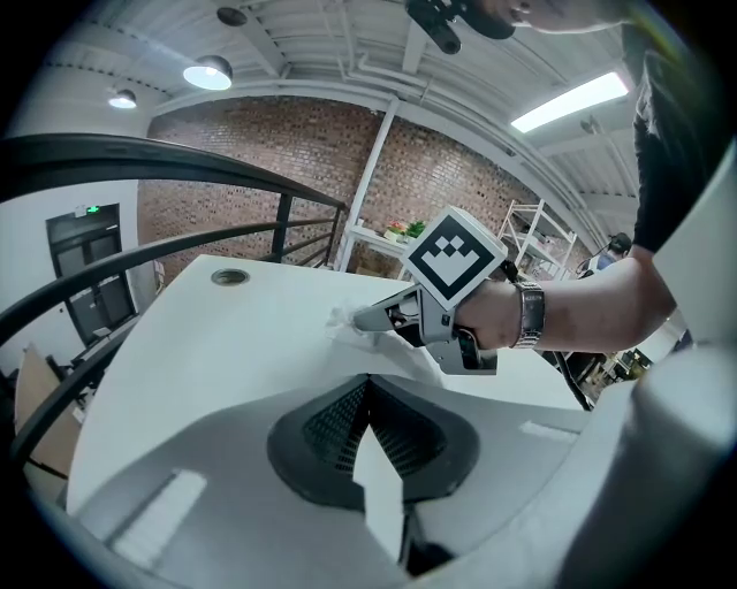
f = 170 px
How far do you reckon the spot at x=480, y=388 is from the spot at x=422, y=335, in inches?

Measured in 3D, the distance from the spot at x=480, y=388 to the spot at x=422, y=335 is 6.2in.

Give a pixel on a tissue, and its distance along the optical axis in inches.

x=341, y=319, 10.1in

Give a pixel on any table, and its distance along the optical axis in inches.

x=219, y=345, 5.6in

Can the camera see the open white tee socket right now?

No.

